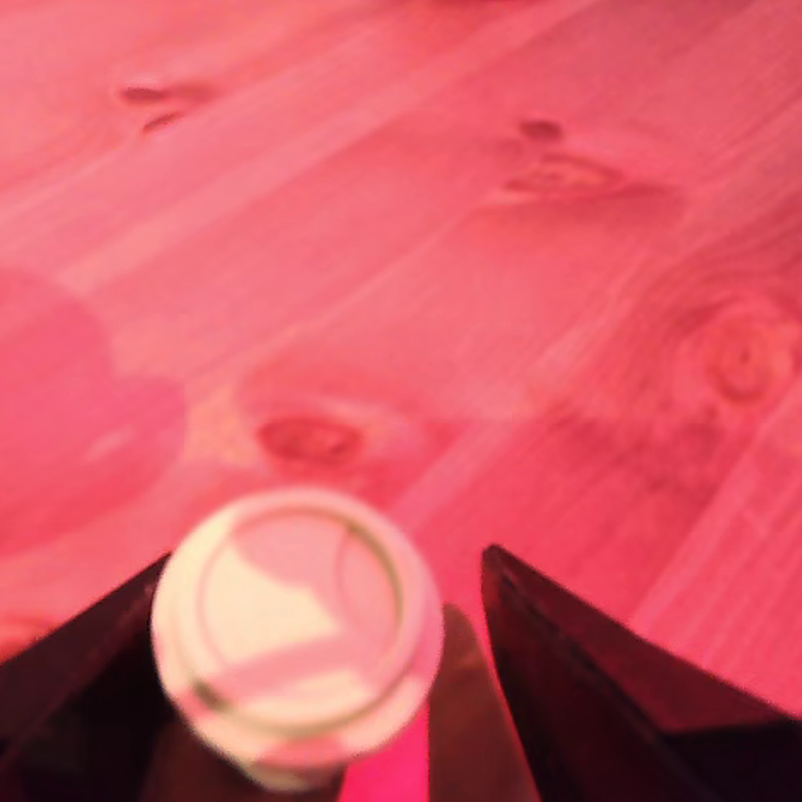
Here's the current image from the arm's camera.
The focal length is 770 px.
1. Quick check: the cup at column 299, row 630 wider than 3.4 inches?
no
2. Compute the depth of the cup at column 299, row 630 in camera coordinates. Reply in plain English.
In this image, the depth of the cup at column 299, row 630 is roughly 3.6 inches.
